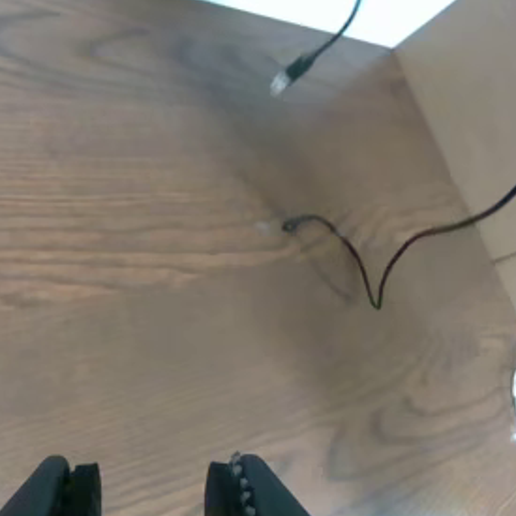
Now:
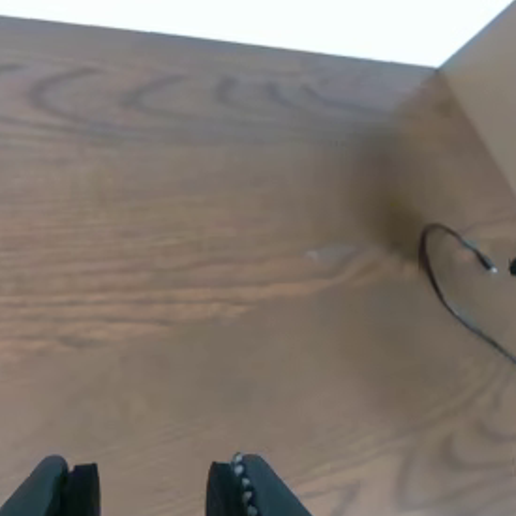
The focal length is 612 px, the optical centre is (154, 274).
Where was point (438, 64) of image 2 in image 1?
[393, 44]
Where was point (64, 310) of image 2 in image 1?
[8, 267]
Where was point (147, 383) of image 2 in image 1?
[91, 347]
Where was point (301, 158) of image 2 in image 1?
[256, 127]
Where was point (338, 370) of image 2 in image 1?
[280, 342]
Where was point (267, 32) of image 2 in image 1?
out of view
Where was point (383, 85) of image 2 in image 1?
[340, 60]
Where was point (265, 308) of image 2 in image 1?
[213, 277]
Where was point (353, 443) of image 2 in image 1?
[290, 415]
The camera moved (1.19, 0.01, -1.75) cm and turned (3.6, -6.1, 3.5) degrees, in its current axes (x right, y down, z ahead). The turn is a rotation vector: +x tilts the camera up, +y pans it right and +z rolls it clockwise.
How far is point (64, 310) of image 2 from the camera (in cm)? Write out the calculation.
In image 1: (8, 267)
Lens distortion: small
Corrected for the turn = (8, 267) rotated by (-3.6, 6.1, -3.5) degrees = (76, 312)
Shift in x = 76 − 64 = 12 px
Pixels from centre = 76 − 154 = -78 px
Depth = (focal length × move right − pixels from centre × move ahead) ÷ shift = (612 × 1.19 − (-78) × (-1.75)) ÷ 12 = (728.28 − 136.5) ÷ 12 = 591.78 ÷ 12 = 49.3 cm
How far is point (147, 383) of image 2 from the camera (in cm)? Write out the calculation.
In image 1: (91, 347)
Lens distortion: small
Corrected for the turn = (91, 347) rotated by (-3.6, 6.1, -3.5) degrees = (162, 388)
Shift in x = 162 − 147 = 15 px
Pixels from centre = 162 − 154 = 8 px
Depth = (focal length × move right − pixels from centre × move ahead) ÷ shift = (612 × 1.19 − 8 × (-1.75)) ÷ 15 = (728.28 − (-14)) ÷ 15 = 742.28 ÷ 15 = 49.5 cm
